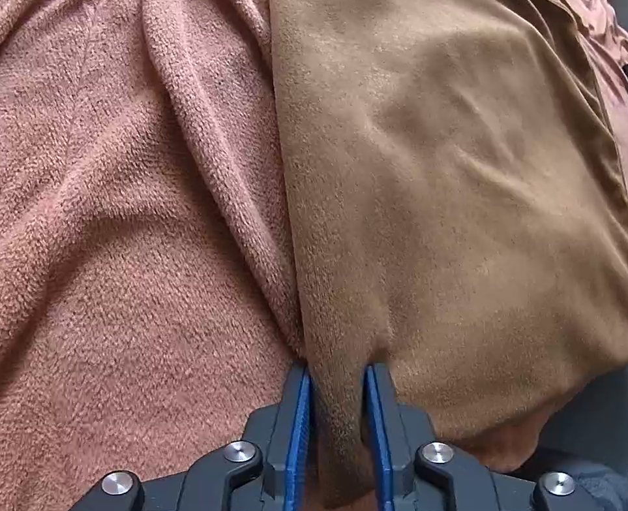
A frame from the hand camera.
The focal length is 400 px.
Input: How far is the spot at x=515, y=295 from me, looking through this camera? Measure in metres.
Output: 0.15 m
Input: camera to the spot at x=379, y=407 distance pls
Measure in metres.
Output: 0.10 m
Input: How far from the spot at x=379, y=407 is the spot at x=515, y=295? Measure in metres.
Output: 0.09 m
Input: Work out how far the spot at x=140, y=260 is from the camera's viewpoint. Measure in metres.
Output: 0.11 m
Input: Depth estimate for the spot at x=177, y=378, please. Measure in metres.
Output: 0.11 m
